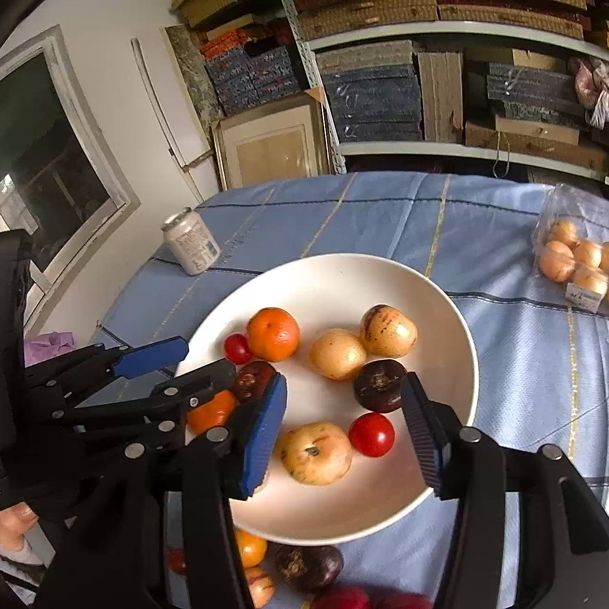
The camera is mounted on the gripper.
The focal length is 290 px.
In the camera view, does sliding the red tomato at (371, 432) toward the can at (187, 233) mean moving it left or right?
left
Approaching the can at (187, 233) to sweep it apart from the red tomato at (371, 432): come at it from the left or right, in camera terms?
right
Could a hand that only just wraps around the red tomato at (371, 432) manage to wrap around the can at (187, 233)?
no
